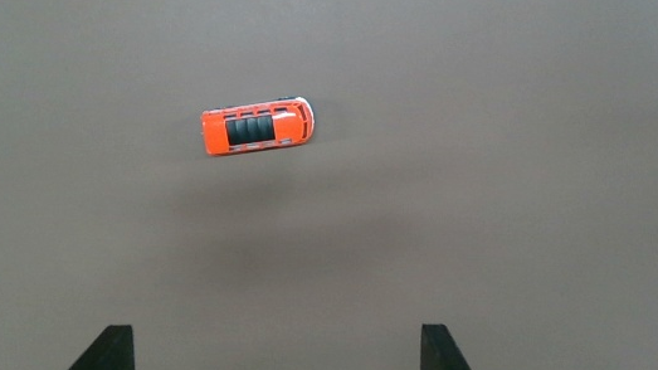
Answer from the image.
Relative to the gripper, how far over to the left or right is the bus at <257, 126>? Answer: 1.8 in left
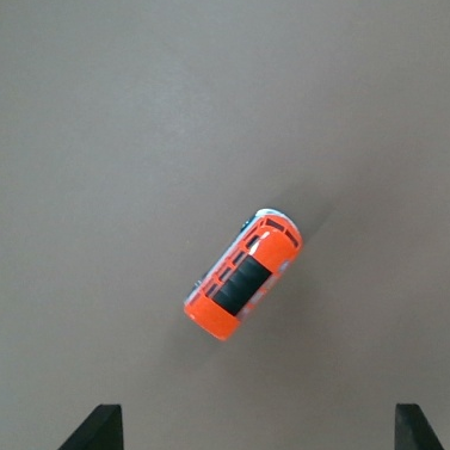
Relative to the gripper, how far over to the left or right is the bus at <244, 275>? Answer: 1.1 in left
